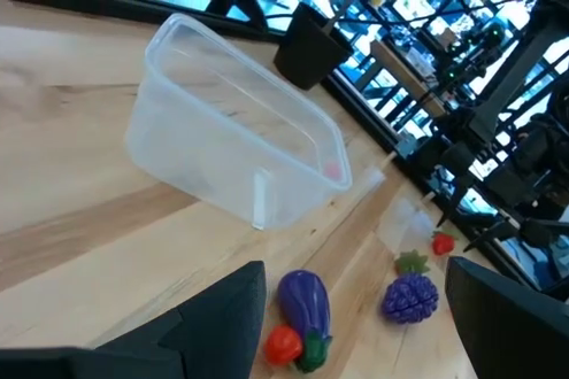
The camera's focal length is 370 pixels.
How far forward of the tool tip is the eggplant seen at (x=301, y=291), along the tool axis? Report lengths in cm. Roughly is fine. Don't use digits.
fourteen centimetres

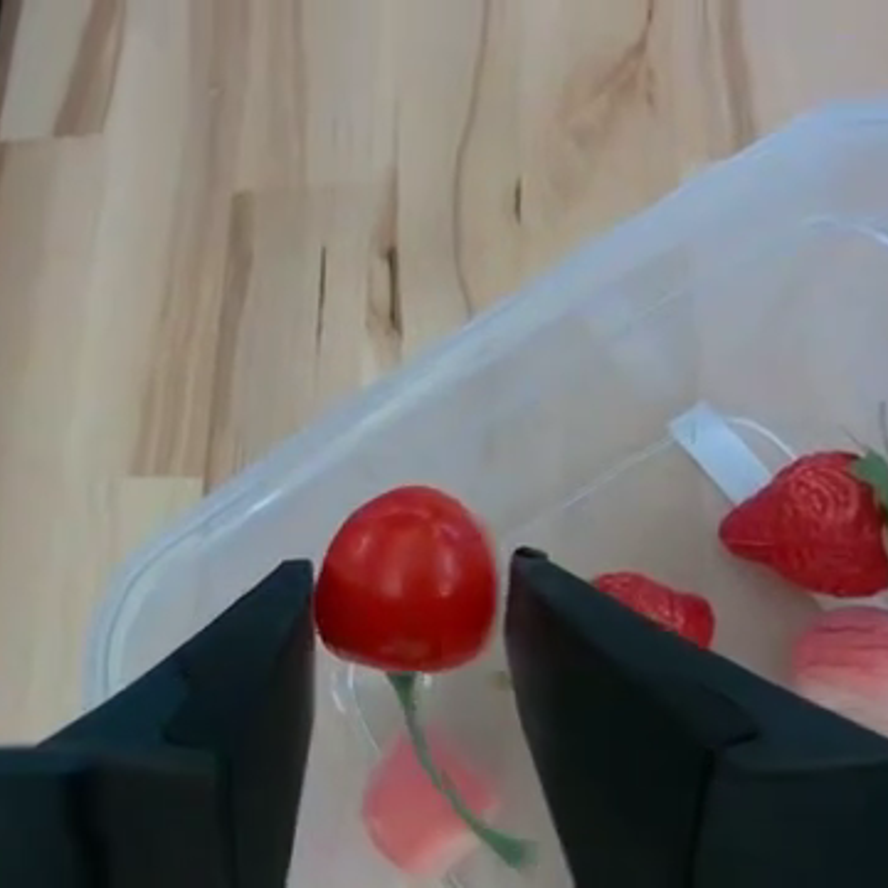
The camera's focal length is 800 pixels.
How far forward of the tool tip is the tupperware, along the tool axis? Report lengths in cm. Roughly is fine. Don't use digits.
eleven centimetres

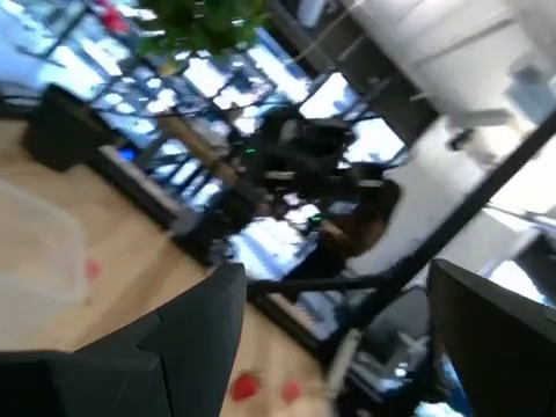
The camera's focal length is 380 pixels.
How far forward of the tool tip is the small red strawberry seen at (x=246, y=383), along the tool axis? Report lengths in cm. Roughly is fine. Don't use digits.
twenty-nine centimetres

